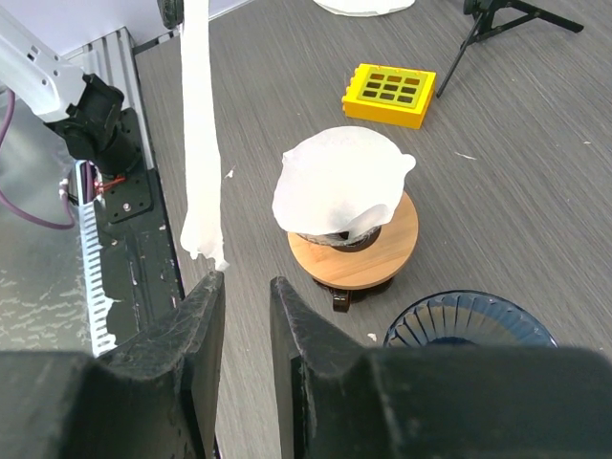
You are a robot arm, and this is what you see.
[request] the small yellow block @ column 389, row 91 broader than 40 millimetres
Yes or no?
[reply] Yes.
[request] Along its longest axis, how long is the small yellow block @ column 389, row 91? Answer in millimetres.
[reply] About 101 millimetres.
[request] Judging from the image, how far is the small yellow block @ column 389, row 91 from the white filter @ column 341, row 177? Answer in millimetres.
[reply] About 246 millimetres.
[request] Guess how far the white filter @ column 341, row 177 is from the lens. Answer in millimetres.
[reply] About 328 millimetres.
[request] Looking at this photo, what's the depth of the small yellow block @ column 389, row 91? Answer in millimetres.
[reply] About 510 millimetres.
